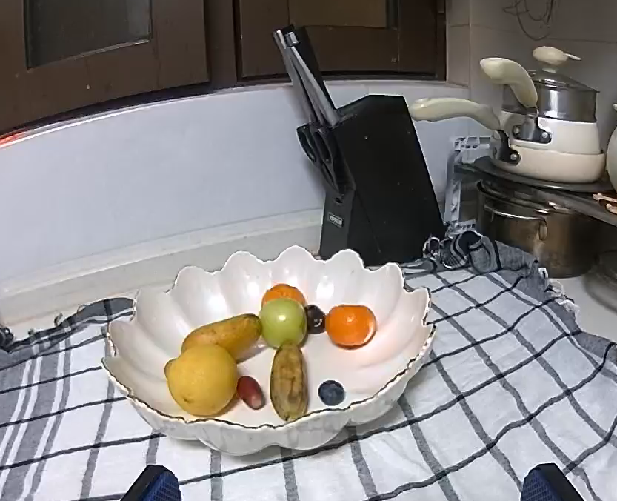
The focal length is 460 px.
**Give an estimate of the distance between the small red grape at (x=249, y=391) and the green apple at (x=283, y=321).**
81 millimeters.

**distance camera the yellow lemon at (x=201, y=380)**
331 millimeters.

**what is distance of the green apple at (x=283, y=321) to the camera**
418 millimeters.

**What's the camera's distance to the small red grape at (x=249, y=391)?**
357 millimeters.

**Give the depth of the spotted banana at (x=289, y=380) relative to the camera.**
350 millimeters.

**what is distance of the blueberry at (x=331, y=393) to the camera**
354 millimeters.

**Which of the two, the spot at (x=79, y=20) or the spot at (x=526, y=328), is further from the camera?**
The spot at (x=79, y=20).

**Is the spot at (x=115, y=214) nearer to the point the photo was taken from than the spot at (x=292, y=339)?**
No.

